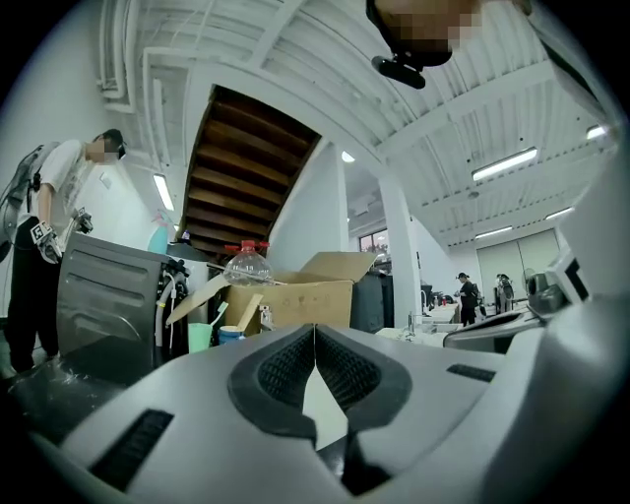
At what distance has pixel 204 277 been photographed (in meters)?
1.11

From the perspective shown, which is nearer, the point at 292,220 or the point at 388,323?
the point at 388,323

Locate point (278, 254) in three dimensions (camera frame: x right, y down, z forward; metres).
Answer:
(-0.519, 0.047, 2.130)

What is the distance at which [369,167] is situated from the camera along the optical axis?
1717 millimetres

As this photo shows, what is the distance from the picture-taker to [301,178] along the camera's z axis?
6.579ft

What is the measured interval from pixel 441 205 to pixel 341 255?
3.12 metres

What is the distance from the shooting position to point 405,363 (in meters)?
0.05

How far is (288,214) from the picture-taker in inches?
83.13

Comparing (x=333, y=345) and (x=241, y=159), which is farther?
(x=241, y=159)

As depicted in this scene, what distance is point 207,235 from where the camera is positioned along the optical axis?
6.129ft

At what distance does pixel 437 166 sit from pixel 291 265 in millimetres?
2659

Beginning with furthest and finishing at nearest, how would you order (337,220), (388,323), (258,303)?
(388,323)
(337,220)
(258,303)

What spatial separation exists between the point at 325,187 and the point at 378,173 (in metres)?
0.94

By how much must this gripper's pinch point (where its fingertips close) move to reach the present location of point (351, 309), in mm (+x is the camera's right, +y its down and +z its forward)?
(318, 444, 1082)

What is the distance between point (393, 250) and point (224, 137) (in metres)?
2.25

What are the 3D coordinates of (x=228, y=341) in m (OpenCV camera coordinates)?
(-0.224, 0.239, 0.327)

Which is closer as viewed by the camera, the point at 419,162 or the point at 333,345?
the point at 333,345

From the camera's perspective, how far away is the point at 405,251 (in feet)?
4.81

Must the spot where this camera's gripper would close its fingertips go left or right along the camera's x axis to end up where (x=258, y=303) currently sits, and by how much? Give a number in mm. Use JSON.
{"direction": "left", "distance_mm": 180}

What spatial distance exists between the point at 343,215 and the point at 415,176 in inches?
74.34

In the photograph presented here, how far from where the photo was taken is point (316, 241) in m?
1.38

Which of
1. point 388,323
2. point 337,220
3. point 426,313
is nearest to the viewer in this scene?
point 337,220

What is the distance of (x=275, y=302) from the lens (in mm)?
505

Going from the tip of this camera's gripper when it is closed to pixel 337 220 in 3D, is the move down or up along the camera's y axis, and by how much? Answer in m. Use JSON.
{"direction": "up", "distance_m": 0.302}

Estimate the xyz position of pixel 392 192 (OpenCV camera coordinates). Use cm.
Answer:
(101.6, -76.2, 171.2)

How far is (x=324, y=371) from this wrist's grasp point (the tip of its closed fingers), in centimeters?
3.8

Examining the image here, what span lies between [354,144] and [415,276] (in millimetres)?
1585
